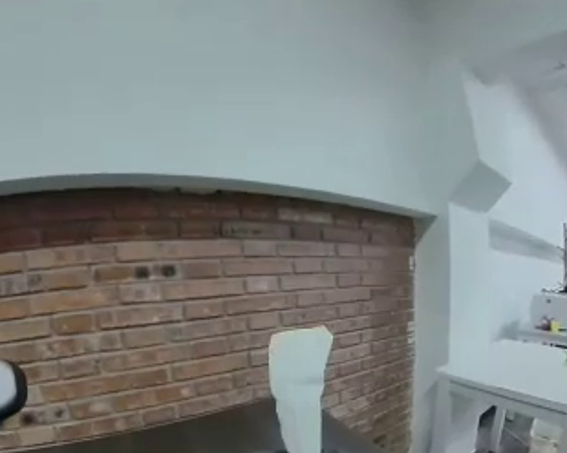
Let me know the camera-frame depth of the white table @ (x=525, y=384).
Around 612 mm

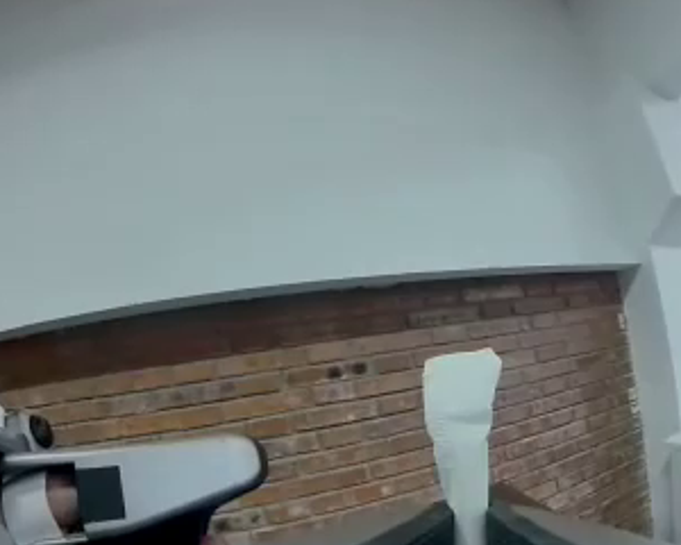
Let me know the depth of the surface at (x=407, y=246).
Around 864 mm

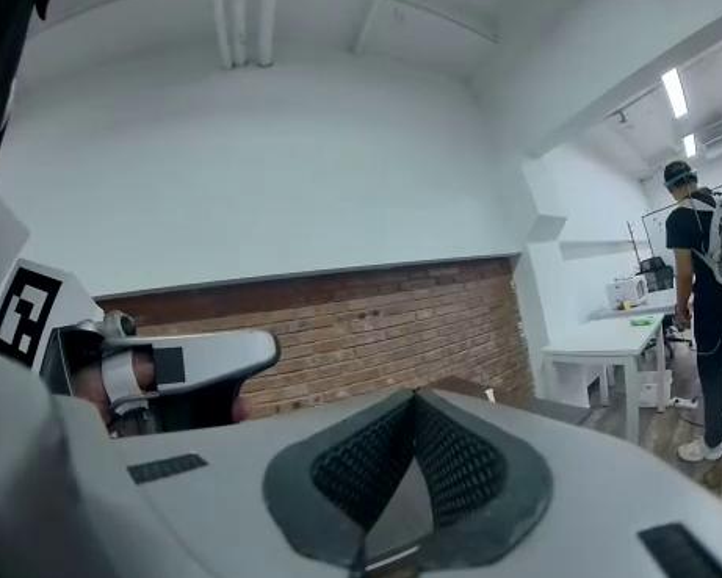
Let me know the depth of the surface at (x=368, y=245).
Around 1063 mm

